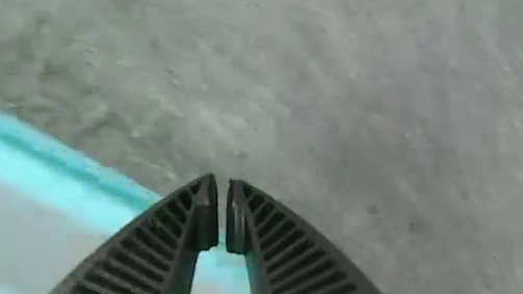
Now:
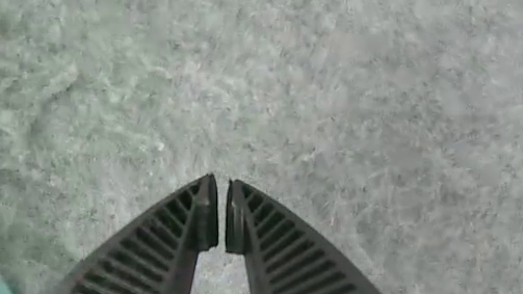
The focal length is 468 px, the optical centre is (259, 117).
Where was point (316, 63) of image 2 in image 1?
[302, 102]
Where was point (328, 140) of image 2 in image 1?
[312, 168]
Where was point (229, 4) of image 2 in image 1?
[227, 51]
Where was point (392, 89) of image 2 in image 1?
[368, 125]
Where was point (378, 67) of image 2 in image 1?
[356, 105]
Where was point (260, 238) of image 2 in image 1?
on the gripper
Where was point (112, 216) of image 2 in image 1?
hidden
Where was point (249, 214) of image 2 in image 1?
on the gripper
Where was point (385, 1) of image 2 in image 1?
[362, 49]
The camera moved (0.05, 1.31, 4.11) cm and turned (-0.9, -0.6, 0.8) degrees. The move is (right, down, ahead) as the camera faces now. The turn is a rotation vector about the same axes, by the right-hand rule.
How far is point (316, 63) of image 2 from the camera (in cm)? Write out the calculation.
In image 1: (302, 102)
Lens distortion: small
Corrected for the turn = (302, 102) rotated by (0.9, 0.6, -0.8) degrees = (307, 94)
Disparity in y = 94 - 63 = 31 px
Pixels from centre = 94 - 117 = -23 px
Depth = (focal length · move down - pixels from centre · move ahead) / disparity = (468 · 1.31 - (-23) · 4.11) / 31 = (613.08 - (-94.53)) / 31 = 707.61 / 31 = 22.8 cm
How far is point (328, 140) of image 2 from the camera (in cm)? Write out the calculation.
In image 1: (312, 168)
Lens distortion: small
Corrected for the turn = (312, 168) rotated by (0.9, 0.6, -0.8) degrees = (318, 160)
Disparity in y = 160 - 140 = 20 px
Pixels from centre = 160 - 117 = 43 px
Depth = (focal length · move down - pixels from centre · move ahead) / disparity = (468 · 1.31 - 43 · 4.11) / 20 = (613.08 - 176.73) / 20 = 436.35 / 20 = 21.8 cm
